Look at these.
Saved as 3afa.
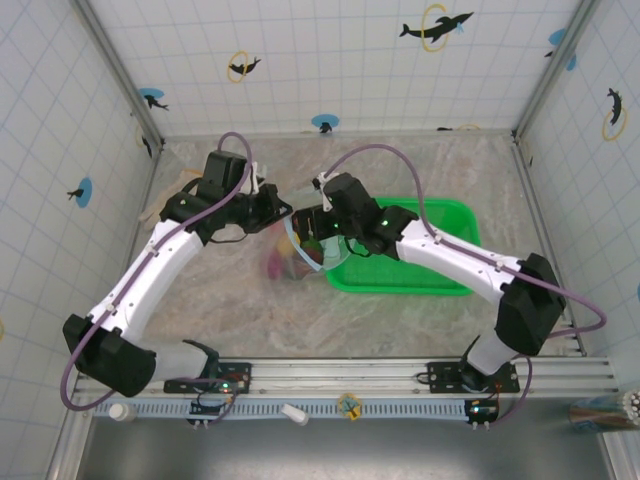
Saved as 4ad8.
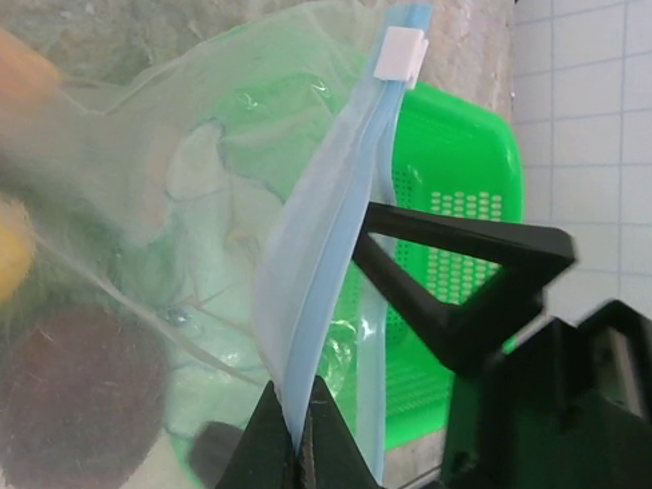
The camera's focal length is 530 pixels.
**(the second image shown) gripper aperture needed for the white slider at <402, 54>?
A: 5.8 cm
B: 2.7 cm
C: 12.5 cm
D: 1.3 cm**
D

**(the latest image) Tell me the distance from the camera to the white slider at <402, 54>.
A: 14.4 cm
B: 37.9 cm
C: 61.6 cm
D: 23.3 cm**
A

